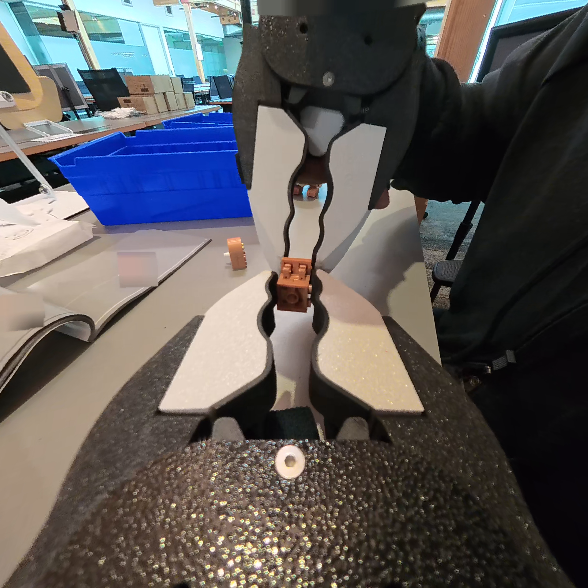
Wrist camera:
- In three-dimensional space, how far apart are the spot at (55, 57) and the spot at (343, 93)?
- 761 cm
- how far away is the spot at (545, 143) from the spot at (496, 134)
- 7 cm
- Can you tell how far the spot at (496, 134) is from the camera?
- 25 cm
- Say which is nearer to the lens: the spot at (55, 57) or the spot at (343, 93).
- the spot at (343, 93)
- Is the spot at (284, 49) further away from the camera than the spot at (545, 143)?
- nope
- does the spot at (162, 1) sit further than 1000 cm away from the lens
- nope
